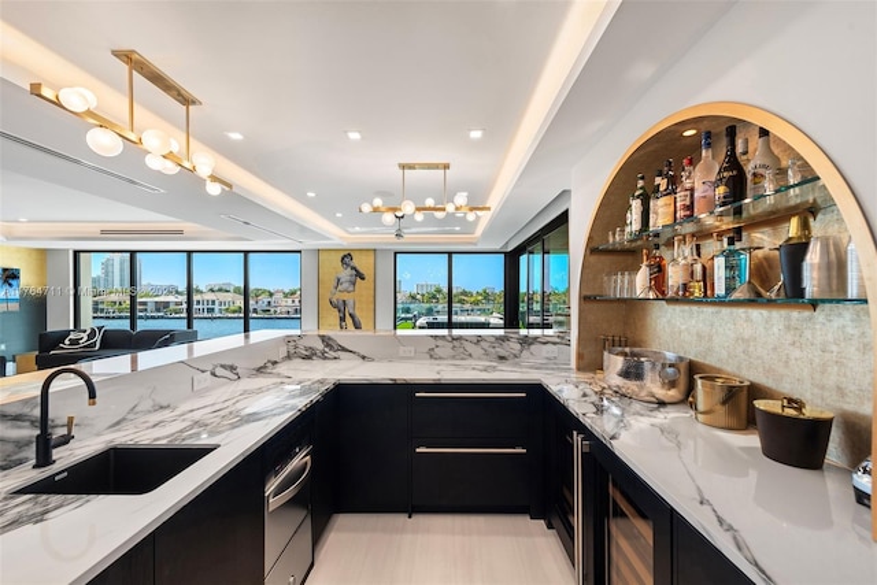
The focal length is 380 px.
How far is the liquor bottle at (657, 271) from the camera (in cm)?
192.5
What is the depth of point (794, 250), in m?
1.11
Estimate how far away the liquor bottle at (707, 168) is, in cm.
147.5
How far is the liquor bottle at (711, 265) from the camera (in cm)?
160.2
